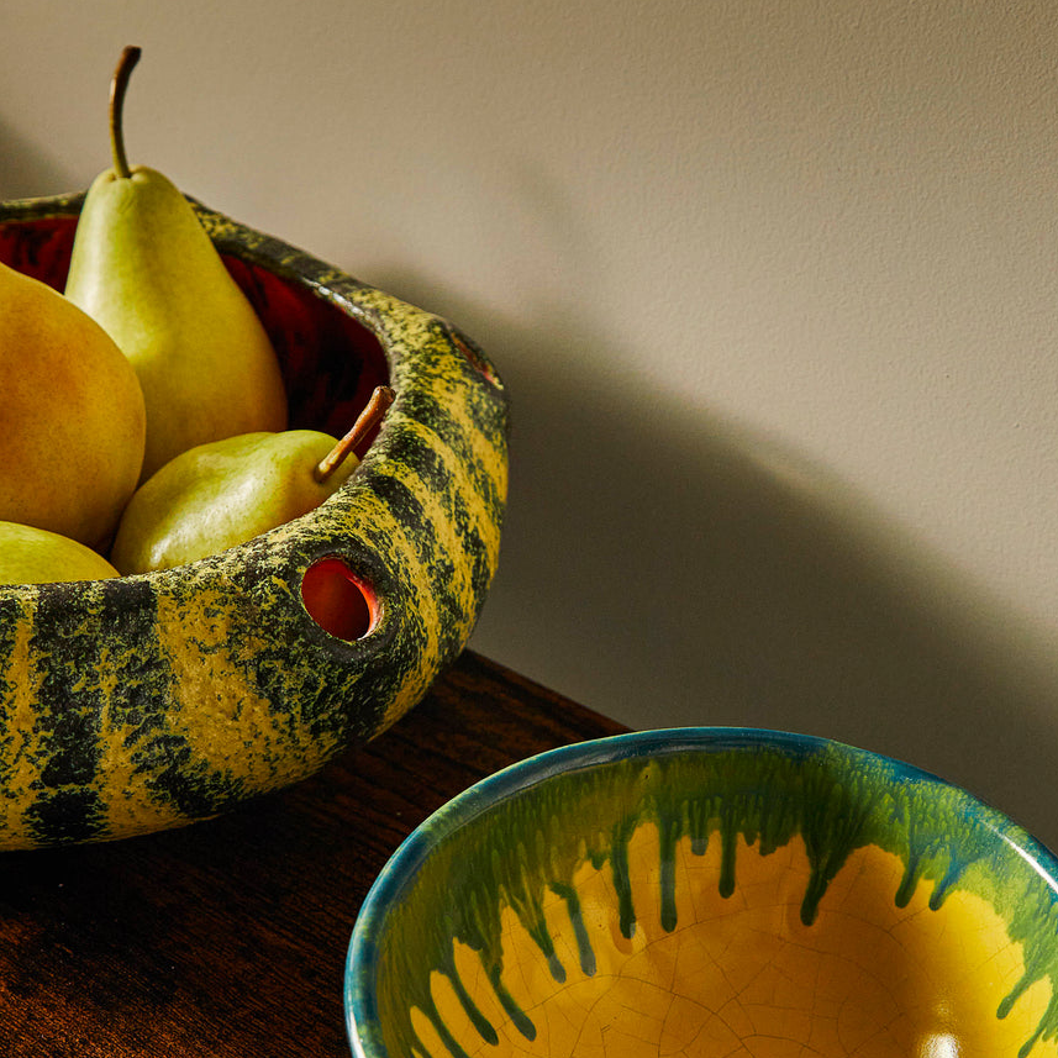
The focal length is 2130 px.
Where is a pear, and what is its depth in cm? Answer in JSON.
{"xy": [172, 305], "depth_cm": 58.9}
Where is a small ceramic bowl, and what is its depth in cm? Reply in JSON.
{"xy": [746, 1040], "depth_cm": 51.7}
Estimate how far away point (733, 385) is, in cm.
59.2
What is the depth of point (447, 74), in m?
0.603
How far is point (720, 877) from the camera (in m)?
0.521
